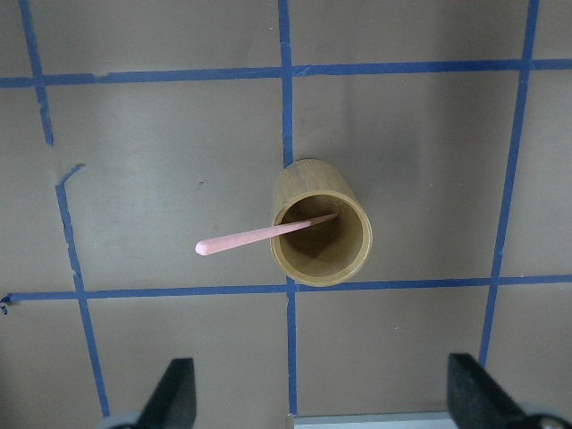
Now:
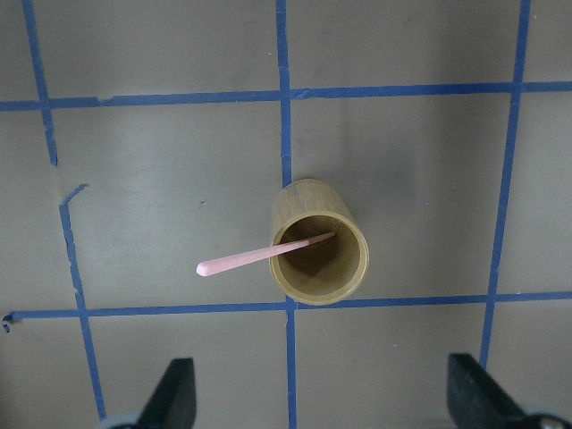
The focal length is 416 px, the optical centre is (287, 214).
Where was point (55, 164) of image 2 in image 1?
[51, 143]
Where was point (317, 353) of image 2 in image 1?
[318, 336]
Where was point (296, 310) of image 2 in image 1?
[297, 292]
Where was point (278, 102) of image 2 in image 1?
[279, 79]
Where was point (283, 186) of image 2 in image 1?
[284, 166]
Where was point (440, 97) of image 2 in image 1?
[446, 75]
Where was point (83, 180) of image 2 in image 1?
[79, 159]
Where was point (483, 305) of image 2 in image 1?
[486, 288]
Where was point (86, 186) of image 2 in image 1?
[82, 166]
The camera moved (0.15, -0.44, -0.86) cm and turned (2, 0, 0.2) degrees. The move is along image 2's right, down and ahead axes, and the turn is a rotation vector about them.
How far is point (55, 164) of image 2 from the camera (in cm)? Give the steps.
In image 1: (51, 143)
Lens distortion: small
Without the rotation = (51, 143) rotated by (-2, 0, -0.2) degrees = (52, 159)
Disparity in y = 159 - 164 = -5 px, too small to triangulate
Depth: about 43.5 cm
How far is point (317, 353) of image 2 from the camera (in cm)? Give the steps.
In image 1: (318, 336)
Lens distortion: small
Without the rotation = (318, 336) rotated by (-2, 0, -0.2) degrees = (319, 352)
Disparity in x = 319 - 317 = 2 px, too small to triangulate
Depth: about 50.5 cm
